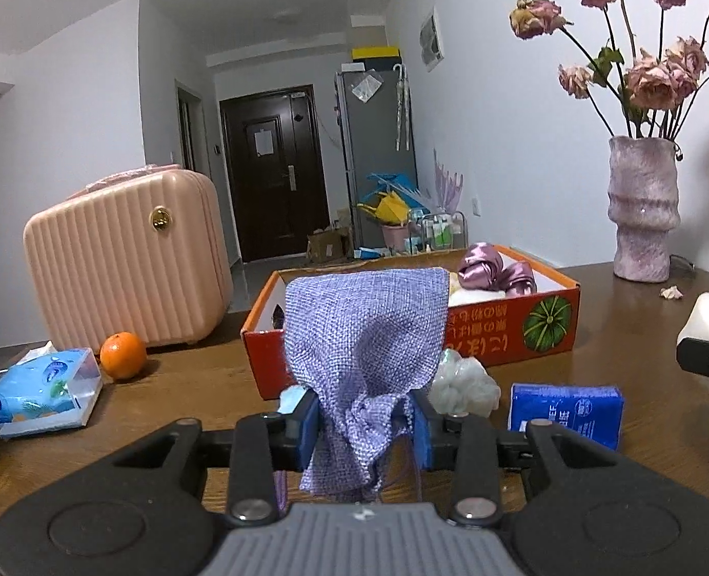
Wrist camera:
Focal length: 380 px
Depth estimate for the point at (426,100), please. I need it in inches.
92.4
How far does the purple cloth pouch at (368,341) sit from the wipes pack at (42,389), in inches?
14.5
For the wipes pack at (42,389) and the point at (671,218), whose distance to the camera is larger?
point at (671,218)
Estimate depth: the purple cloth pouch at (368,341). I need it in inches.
6.2
